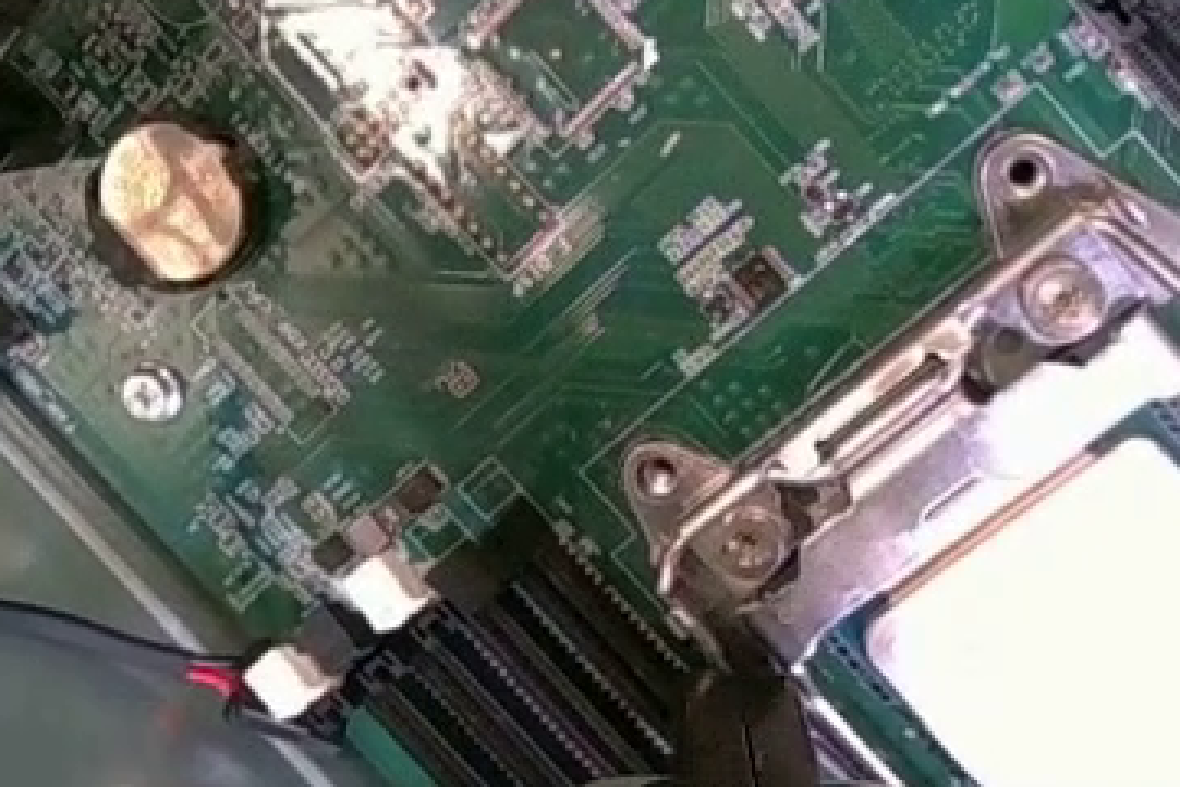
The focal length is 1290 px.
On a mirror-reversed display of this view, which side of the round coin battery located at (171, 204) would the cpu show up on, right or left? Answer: Left.
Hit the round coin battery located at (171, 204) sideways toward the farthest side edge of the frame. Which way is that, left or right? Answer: Right.
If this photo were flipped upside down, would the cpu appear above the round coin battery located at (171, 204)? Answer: Yes.
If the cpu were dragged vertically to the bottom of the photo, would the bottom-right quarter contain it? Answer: Yes.
